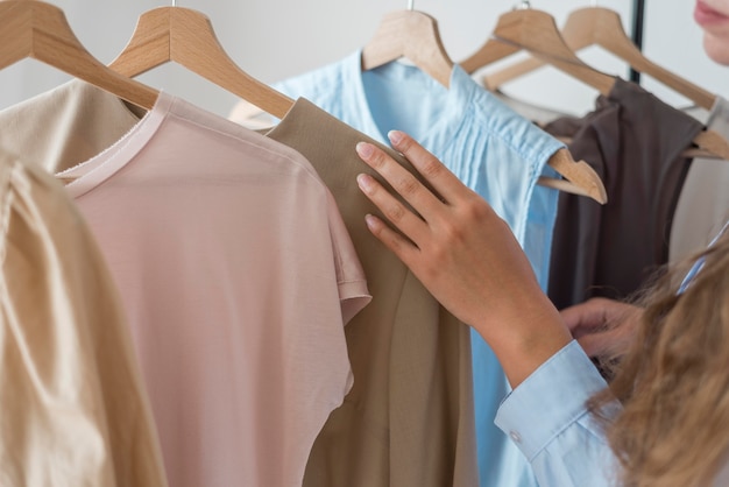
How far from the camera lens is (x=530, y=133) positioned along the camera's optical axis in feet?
2.71

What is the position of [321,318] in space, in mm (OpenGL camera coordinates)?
(-31, -54, -611)

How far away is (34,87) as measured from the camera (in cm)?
117

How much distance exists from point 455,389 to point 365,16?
3.21 feet

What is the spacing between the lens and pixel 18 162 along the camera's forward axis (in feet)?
1.35

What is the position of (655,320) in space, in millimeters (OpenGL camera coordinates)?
(203, -54, -592)

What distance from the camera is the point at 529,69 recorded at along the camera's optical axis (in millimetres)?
1255

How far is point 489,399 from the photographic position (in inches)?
33.9

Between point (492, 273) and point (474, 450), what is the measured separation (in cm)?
14

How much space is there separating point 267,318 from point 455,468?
19 cm

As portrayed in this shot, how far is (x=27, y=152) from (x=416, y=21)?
1.31ft

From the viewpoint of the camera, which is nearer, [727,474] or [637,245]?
[727,474]

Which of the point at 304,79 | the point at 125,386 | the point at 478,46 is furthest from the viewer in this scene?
the point at 478,46

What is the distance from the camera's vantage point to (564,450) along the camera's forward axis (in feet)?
2.10

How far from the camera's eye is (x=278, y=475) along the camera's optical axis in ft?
2.04

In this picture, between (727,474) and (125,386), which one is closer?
(125,386)

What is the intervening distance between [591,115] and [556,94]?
0.55m

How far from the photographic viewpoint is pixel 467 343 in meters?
0.68

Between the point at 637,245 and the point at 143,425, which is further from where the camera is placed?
the point at 637,245

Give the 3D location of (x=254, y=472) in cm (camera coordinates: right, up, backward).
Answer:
(-8, -16, -61)

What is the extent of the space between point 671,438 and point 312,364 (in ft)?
0.81

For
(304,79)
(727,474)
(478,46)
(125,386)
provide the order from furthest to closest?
1. (478,46)
2. (304,79)
3. (727,474)
4. (125,386)

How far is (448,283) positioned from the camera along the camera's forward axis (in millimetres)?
644
